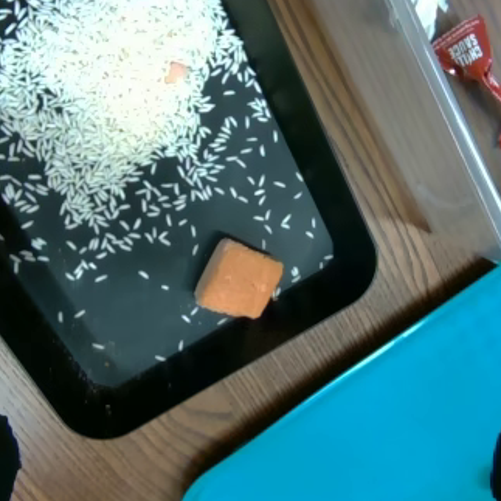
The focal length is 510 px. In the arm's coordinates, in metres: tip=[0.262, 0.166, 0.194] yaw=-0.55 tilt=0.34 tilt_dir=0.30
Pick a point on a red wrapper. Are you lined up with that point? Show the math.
Red wrapper: at (462, 47)
Spot straight below the gripper: (174, 253)
Gap right in the picture ≈ 0.159 m
Gap up in the picture ≈ 0.116 m
Picture right, in the arm's axes = (cos(yaw), sin(yaw)) = (cos(-0.55), sin(-0.55)) = (0.853, -0.523)
Picture up, in the arm's axes = (-sin(yaw), cos(yaw)) = (0.523, 0.853)
Move = gap right × picture right + gap up × picture up = 0.159 × (0.853, -0.523) + 0.116 × (0.523, 0.853) = (0.196, 0.016) m
Goal = tip + move = (0.262, 0.166) + (0.196, 0.016) = (0.458, 0.182) m
Length of the move = √(0.196² + 0.016²) = 0.197 m
Lined up (within 0.02 m)? 0.197 ≥ 0.02, so no
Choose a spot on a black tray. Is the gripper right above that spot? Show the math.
Black tray: at (118, 362)
Spot straight below the gripper: (174, 253)
Gap right in the picture ≈ -0.033 m
Gap up in the picture ≈ -0.063 m
Picture right, in the arm's axes = (cos(yaw), sin(yaw)) = (cos(-0.55), sin(-0.55)) = (0.853, -0.523)
Picture up, in the arm's axes = (-sin(yaw), cos(yaw)) = (0.523, 0.853)
Move = gap right × picture right + gap up × picture up = -0.033 × (0.853, -0.523) + (-0.063) × (0.523, 0.853) = (-0.061, -0.036) m
Goal = tip + move = (0.262, 0.166) + (-0.061, -0.036) = (0.201, 0.130) m
Length of the move = √((-0.061)² + (-0.036)²) = 0.071 m
Lined up (within 0.02 m)? 0.071 ≥ 0.02, so no
